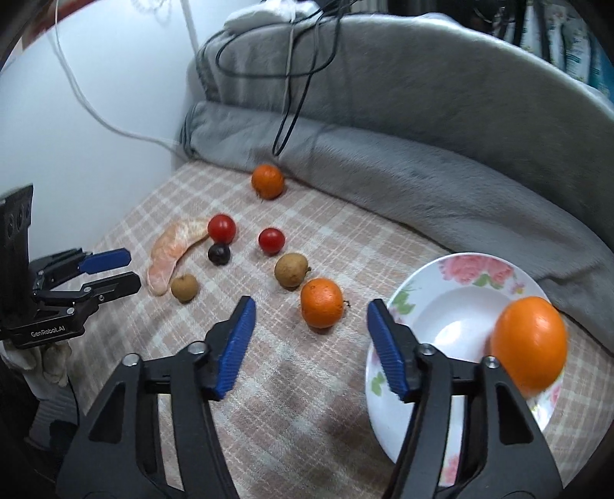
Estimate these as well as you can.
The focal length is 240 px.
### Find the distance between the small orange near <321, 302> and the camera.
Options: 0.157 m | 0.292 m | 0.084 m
0.157 m

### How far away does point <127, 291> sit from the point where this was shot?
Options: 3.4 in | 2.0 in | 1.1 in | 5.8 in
5.8 in

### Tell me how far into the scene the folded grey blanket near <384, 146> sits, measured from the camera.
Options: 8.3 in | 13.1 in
8.3 in

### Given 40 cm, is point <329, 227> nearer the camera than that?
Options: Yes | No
Yes

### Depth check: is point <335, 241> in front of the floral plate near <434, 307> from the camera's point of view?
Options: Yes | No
No

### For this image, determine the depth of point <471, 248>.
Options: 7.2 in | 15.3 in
7.2 in

